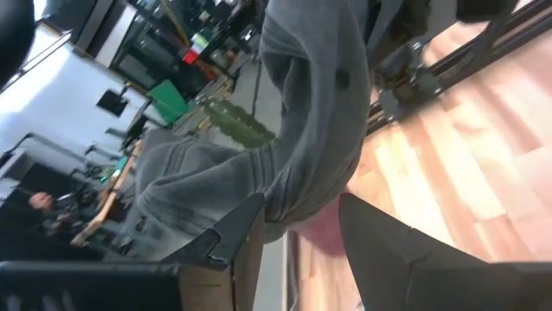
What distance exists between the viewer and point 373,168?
2.047 feet

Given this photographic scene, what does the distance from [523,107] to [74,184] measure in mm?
4199

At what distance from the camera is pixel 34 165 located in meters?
3.27

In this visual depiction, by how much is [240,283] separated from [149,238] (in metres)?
3.71

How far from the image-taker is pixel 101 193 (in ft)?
10.71

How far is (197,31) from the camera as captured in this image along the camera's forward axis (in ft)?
14.11

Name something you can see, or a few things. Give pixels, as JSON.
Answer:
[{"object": "grey cap", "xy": [315, 121]}]

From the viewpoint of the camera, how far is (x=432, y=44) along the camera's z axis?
68.4 cm

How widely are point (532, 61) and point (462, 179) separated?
0.25 m

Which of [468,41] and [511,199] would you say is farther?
[468,41]

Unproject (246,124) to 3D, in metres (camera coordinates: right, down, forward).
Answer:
(-0.065, -0.069, 0.573)

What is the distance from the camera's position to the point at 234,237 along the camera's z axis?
0.07m

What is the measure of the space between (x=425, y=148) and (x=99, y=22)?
5.02 metres

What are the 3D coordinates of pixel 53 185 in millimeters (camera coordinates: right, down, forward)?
(-2687, 321, 3315)

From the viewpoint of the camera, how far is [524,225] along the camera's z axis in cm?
37.9

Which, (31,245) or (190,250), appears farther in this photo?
(31,245)

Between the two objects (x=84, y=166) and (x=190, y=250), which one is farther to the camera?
(x=84, y=166)

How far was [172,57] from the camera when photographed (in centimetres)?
458.1
